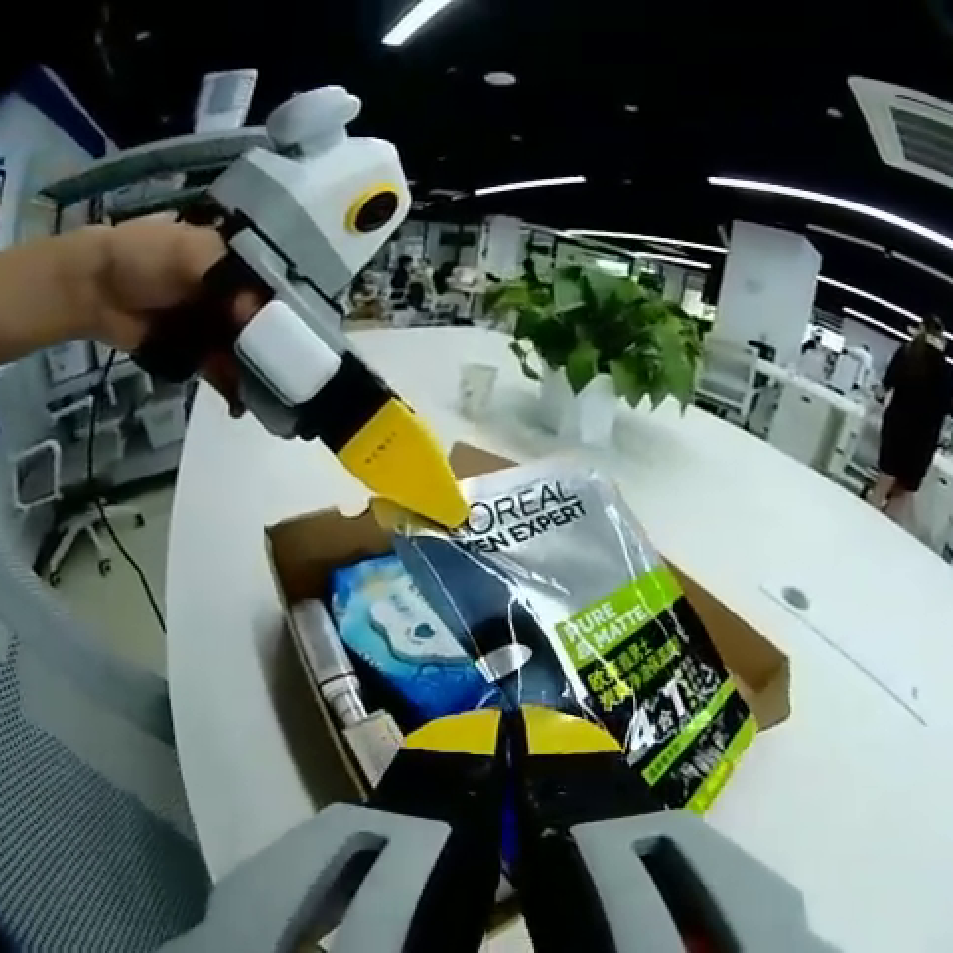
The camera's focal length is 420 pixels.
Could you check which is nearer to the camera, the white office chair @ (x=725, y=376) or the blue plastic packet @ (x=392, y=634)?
the blue plastic packet
